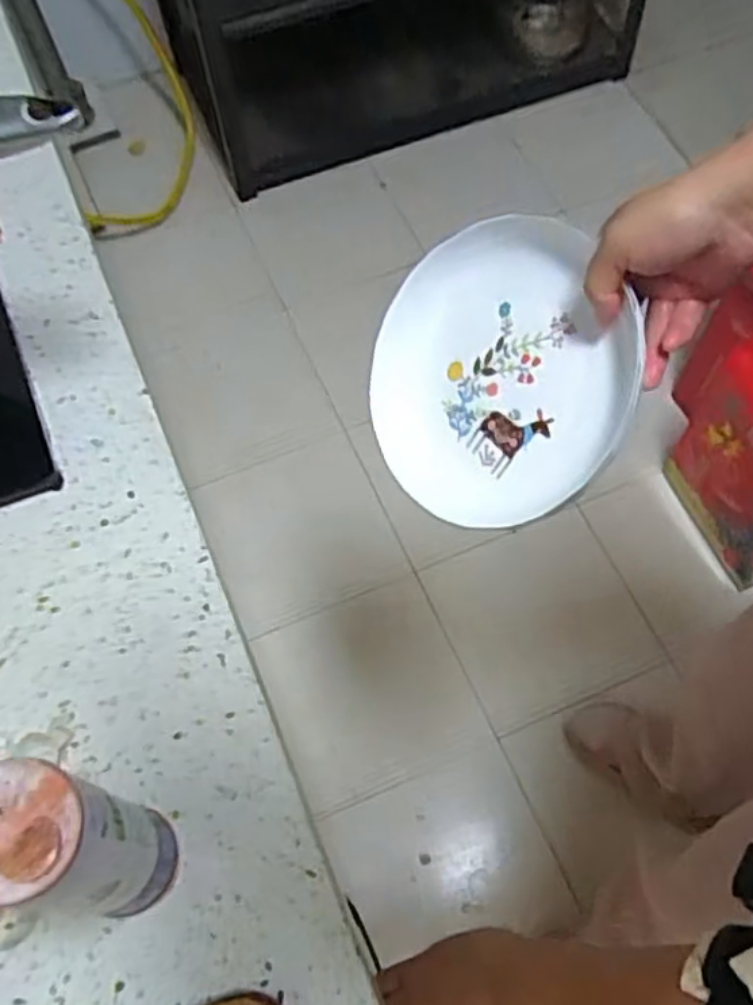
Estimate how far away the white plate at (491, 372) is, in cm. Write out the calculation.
Opposite edges: (505, 215), (505, 531)
Actual size ≈ 19.8 cm
Size in pixels = 531 - 215 = 316 px
Focal length ≈ 820 px
Distance = focal length × actual size / size in pixels = 820 × 19.8 / 316 = 51.4 cm
